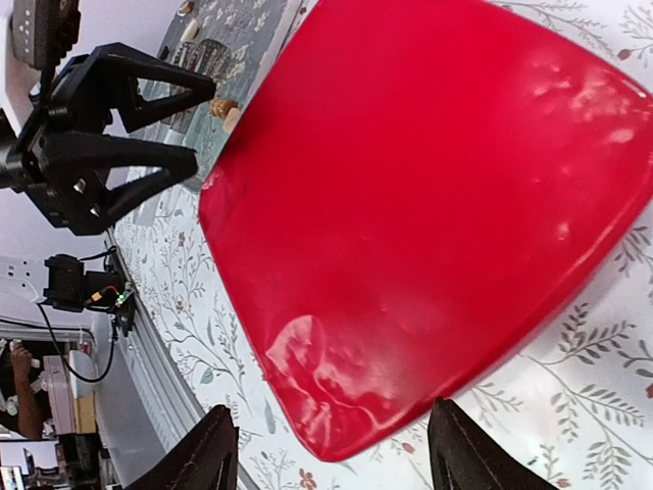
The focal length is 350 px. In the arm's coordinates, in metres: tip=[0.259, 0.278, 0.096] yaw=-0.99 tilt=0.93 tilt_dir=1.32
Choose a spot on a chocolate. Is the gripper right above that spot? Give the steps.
Chocolate: pixel (221, 107)
Spot straight below the gripper: (381, 403)
Gap right in the image ~ -0.195 m
Gap up in the image ~ 0.225 m
Image right, in the arm's axes = (cos(yaw), sin(yaw)) = (cos(-0.99), sin(-0.99)) = (0.549, -0.836)
Image up, in the arm's axes = (-sin(yaw), cos(yaw)) = (0.836, 0.549)
Move = gap right * image right + gap up * image up = -0.195 * (0.549, -0.836) + 0.225 * (0.836, 0.549) = (0.081, 0.287) m
New position = tip + move = (0.259, 0.278) + (0.081, 0.287) = (0.340, 0.565) m
Distance to move = sqrt(0.081**2 + 0.287**2) = 0.298 m
Lined up (within 0.02 m)? 0.298 >= 0.02, so no
